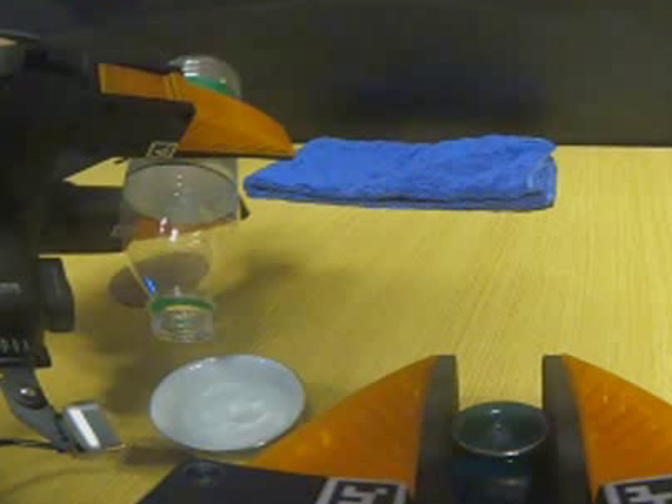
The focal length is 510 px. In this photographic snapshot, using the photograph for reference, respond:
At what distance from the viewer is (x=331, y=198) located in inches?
21.78

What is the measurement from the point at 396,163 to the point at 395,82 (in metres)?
0.119

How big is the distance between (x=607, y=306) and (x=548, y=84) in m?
0.342

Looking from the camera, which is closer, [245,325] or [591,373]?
[591,373]

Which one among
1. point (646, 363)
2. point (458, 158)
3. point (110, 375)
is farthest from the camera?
point (458, 158)

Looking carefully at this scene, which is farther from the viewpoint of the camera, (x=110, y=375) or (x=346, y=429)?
(x=110, y=375)

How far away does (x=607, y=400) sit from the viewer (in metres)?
0.106

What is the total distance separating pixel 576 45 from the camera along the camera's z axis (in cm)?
46.0

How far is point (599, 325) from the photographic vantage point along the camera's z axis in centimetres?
29.1

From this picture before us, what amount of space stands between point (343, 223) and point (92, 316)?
11.05 inches

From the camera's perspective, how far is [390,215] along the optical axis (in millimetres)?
499

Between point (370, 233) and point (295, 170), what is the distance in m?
0.190

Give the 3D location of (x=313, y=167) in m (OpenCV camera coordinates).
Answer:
(-0.030, -0.117, 0.620)

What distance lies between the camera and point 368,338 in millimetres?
337

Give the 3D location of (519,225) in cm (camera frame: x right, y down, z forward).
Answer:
(16.3, -2.6, 42.9)

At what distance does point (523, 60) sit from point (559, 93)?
0.210ft

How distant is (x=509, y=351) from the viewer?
29.2 centimetres

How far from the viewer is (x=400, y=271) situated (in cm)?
40.4

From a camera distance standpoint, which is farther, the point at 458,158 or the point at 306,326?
the point at 458,158

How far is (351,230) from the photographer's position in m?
0.485

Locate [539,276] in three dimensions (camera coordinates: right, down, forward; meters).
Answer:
(0.150, 0.023, 0.355)

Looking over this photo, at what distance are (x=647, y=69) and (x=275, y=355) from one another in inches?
19.71

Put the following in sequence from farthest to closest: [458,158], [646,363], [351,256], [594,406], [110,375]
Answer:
[458,158] > [351,256] > [110,375] > [646,363] > [594,406]
